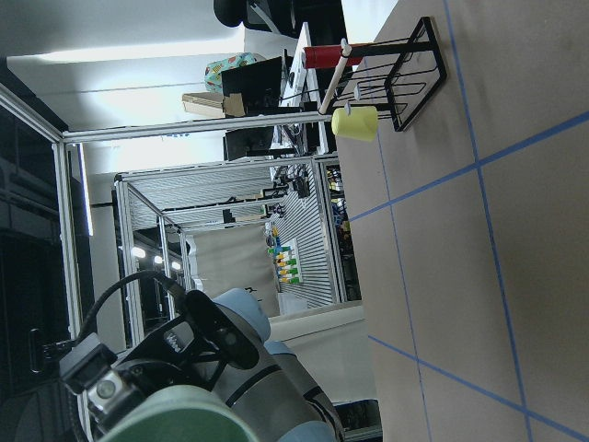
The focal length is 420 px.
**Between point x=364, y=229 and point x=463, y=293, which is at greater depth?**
Given point x=364, y=229 and point x=463, y=293, the farther one from the lens is point x=364, y=229.

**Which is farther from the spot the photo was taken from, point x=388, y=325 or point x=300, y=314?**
In terms of distance to the camera, between point x=388, y=325 and point x=300, y=314 the larger belongs to point x=300, y=314.

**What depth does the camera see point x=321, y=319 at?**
Judging by eye, point x=321, y=319 is 200 centimeters from the camera.

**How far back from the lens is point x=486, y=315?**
Point x=486, y=315 is at a depth of 74 centimeters.

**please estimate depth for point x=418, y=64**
Along the camera's viewing axis, point x=418, y=64 is 85 centimeters out.

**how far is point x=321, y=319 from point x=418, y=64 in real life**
The direct distance between point x=418, y=64 and point x=321, y=319 works out to 140 centimeters.

